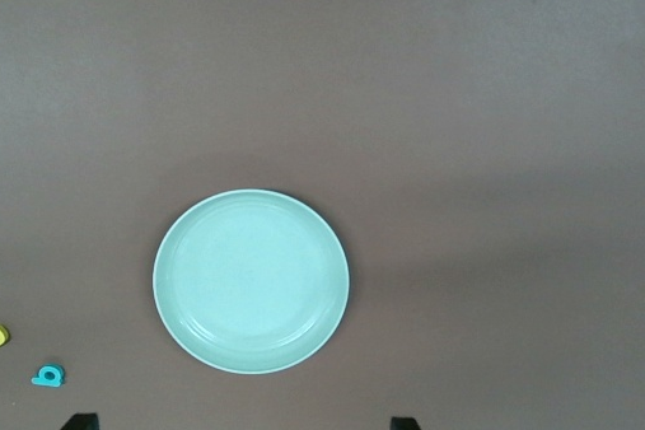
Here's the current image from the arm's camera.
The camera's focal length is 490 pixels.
[INFO] fingertips to the green plate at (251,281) along approach axis (meters): 0.359
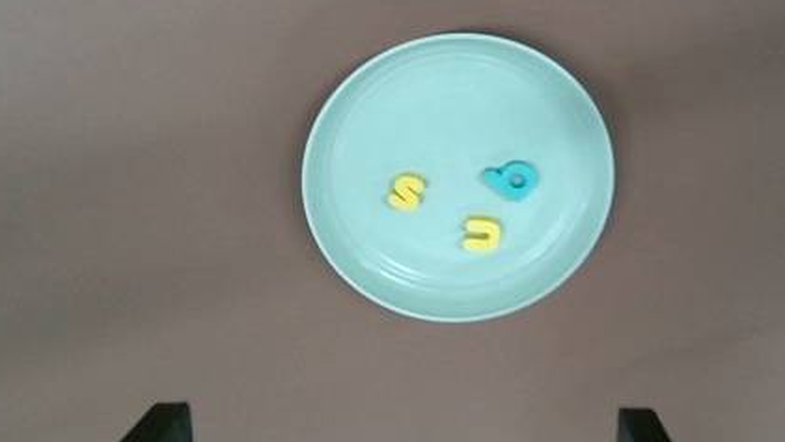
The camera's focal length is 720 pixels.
[INFO] fingertips to the green plate at (418,96) along approach axis (meters): 0.306
